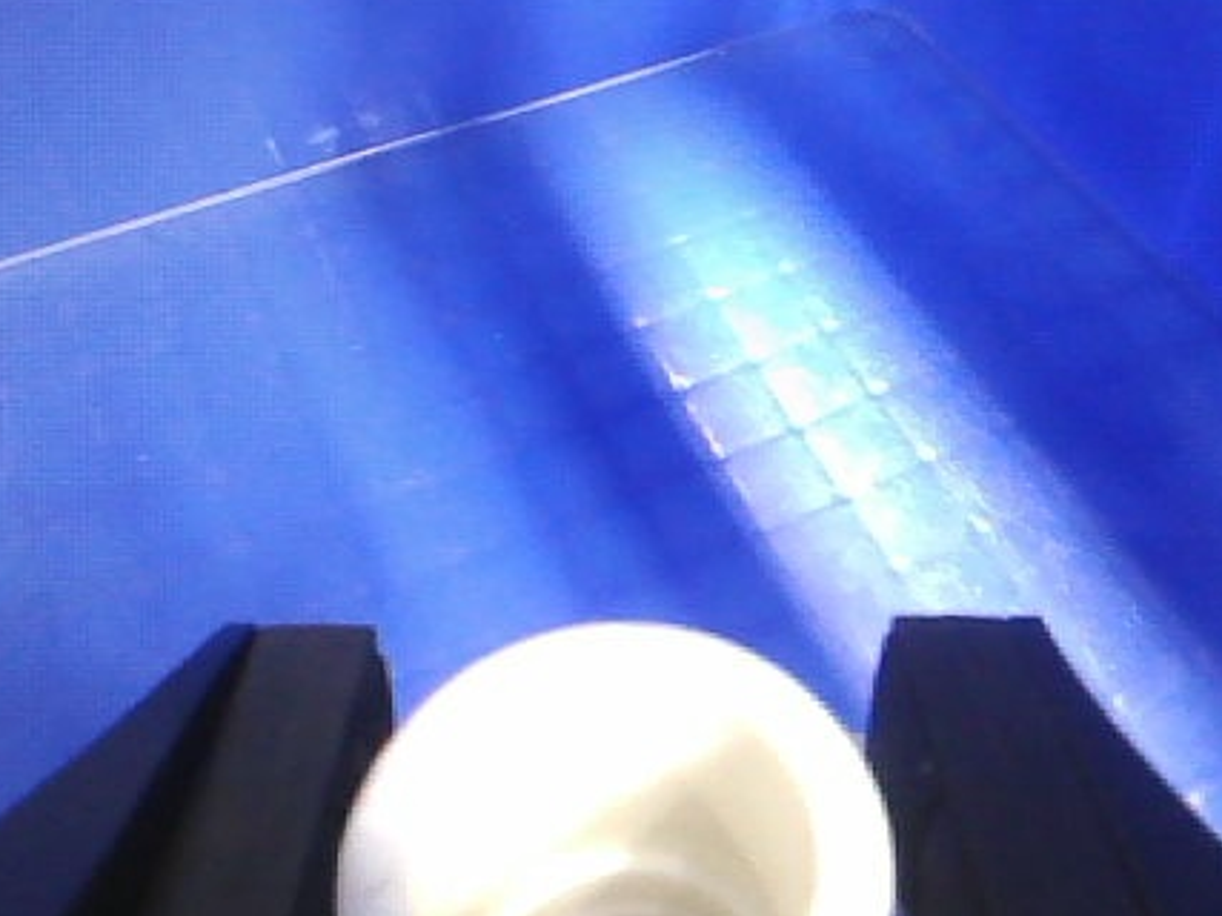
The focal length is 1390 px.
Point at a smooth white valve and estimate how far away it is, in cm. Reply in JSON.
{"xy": [619, 843], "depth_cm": 10.5}
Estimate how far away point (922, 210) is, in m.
0.359
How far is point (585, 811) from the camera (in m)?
0.103
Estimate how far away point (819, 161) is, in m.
0.372
